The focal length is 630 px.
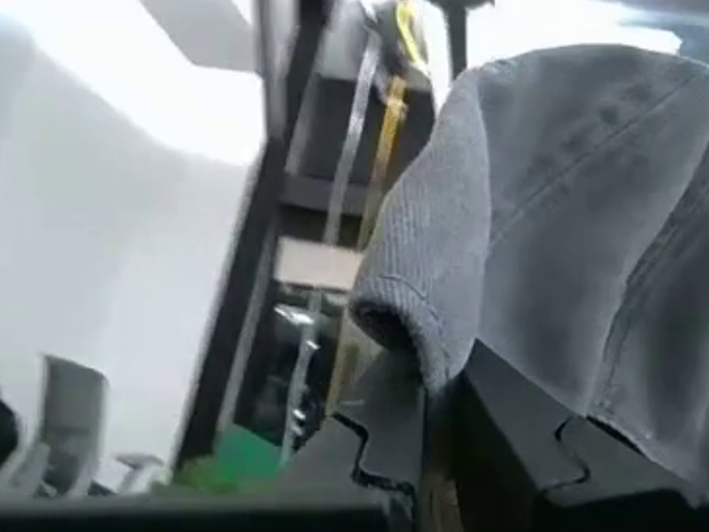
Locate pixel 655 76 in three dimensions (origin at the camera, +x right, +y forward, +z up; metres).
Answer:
(0.075, 0.153, 0.047)

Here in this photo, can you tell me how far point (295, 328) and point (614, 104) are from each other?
4.060 m

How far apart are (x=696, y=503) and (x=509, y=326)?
0.106m

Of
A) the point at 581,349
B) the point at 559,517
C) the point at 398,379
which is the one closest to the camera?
the point at 559,517

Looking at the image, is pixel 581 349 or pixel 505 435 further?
pixel 581 349

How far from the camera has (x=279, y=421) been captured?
4.121 m

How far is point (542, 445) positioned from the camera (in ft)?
0.217

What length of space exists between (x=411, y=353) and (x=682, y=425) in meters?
0.099

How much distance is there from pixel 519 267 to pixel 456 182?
39 millimetres

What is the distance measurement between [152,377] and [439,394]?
3.311 meters

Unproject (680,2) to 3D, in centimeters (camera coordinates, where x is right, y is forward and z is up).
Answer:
(72.9, 135.8, 58.8)

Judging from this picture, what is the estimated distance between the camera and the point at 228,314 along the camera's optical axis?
781 mm

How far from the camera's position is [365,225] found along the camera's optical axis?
4.150m

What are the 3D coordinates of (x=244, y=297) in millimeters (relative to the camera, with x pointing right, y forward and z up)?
(-136, 790, -38)

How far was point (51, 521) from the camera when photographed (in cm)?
3.5

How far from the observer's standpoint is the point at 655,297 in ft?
0.519

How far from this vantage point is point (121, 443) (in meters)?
3.069

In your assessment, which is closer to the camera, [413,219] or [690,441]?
[413,219]

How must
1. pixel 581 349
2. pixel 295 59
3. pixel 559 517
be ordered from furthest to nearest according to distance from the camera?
pixel 295 59, pixel 581 349, pixel 559 517

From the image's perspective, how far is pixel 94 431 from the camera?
2.968 metres

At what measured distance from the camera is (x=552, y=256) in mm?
143

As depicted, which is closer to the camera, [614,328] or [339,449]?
[339,449]
